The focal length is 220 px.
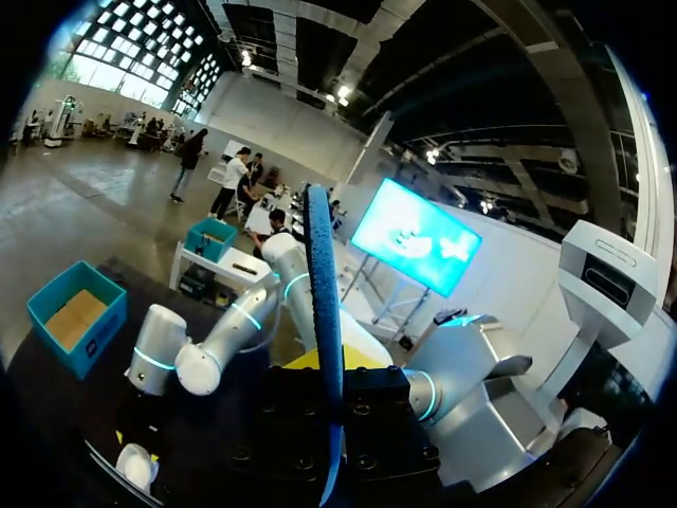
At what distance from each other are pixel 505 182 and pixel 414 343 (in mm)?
5273

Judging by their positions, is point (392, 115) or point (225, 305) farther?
point (392, 115)

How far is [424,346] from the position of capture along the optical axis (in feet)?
1.631

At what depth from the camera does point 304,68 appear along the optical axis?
16.212 feet

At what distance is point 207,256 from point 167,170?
234.08 inches

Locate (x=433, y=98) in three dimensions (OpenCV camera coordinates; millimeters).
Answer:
(2316, -3852, 3985)

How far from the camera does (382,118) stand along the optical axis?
5.917 metres

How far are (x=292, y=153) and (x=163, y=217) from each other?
539.4cm

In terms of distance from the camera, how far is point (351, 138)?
281.38 inches

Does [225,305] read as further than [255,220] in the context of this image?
No

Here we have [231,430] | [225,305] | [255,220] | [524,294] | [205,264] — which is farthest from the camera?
[255,220]

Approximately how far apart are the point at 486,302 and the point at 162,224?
15.783ft

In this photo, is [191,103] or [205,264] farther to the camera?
[191,103]

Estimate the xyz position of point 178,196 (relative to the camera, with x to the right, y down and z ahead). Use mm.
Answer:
(-3305, -1316, 3684)

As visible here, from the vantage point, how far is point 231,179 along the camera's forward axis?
369.1cm

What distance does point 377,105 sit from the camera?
5.553 m

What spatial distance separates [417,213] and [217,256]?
1.574 metres

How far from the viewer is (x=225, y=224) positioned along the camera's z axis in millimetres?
1679

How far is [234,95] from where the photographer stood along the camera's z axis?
6.038 meters

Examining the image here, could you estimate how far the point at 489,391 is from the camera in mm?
245

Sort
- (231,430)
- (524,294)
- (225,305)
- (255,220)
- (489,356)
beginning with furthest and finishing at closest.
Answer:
(255,220)
(524,294)
(225,305)
(231,430)
(489,356)

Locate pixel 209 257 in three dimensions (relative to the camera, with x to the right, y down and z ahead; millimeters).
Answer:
(-883, -12, 1386)

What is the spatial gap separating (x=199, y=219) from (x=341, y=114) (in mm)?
6085
